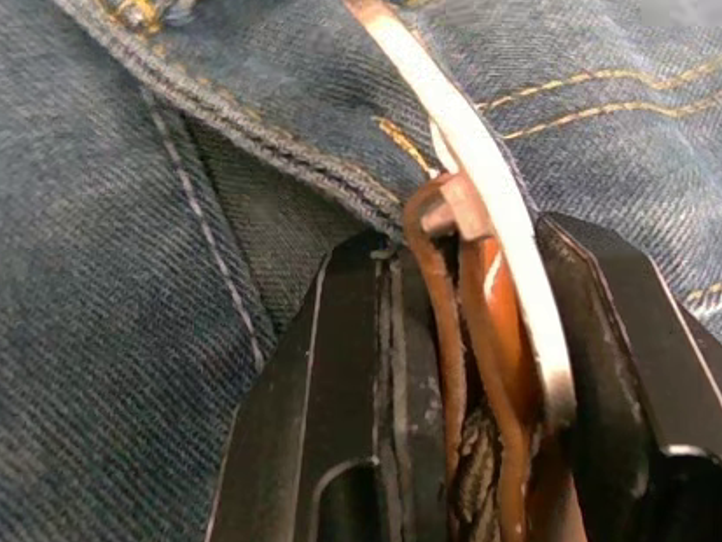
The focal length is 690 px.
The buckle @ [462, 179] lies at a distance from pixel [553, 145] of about 3.1 centimeters.
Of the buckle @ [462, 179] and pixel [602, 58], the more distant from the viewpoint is pixel [602, 58].
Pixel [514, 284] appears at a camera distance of 6.7 centimeters.
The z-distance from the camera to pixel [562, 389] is 6.5 centimeters.
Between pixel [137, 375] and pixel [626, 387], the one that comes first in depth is pixel [626, 387].
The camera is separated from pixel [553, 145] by 9.6 centimeters.
